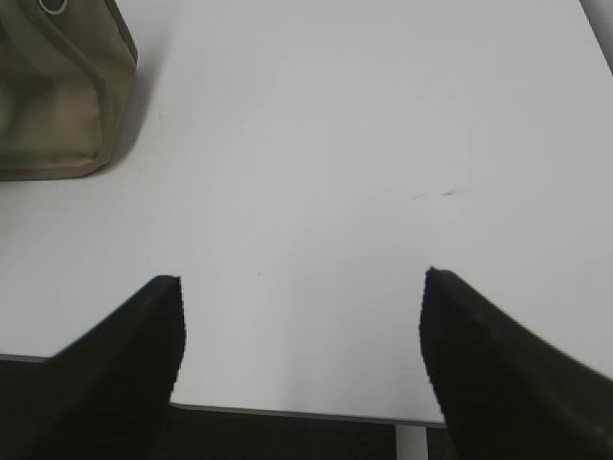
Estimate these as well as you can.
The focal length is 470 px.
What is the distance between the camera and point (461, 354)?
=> 9.7 cm
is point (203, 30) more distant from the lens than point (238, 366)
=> yes
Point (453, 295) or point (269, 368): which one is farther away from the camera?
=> point (269, 368)
